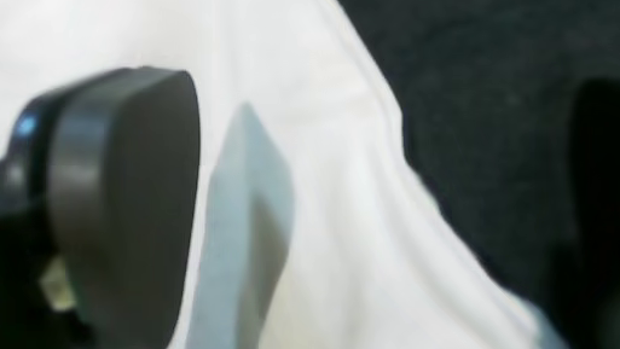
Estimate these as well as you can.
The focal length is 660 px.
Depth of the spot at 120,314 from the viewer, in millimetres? 83 millimetres
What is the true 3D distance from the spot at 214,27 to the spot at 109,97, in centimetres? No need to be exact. 6 centimetres
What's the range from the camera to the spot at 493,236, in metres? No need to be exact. 0.13 metres
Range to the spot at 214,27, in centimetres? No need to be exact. 14 centimetres
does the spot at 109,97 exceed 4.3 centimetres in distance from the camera yep
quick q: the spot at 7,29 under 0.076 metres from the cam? nope
